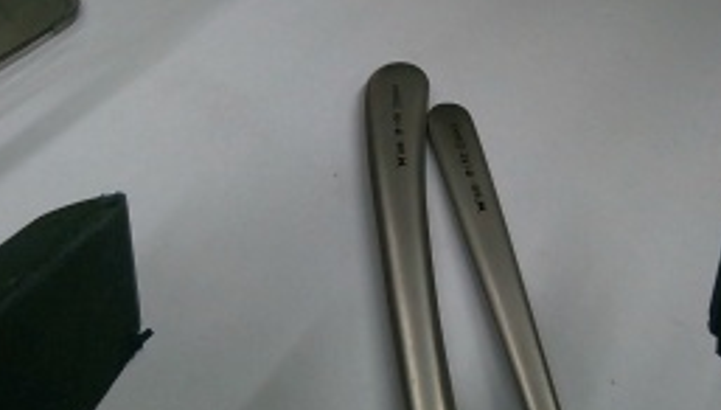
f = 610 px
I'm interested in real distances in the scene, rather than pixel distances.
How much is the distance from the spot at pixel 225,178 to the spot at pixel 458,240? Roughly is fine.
6 centimeters

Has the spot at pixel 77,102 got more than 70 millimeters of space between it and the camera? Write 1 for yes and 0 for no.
1

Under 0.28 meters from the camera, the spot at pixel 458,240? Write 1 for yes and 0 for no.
1

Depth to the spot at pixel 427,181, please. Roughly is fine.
16 centimeters

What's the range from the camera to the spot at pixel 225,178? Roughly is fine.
16 centimeters

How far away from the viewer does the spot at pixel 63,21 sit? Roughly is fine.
18 centimeters

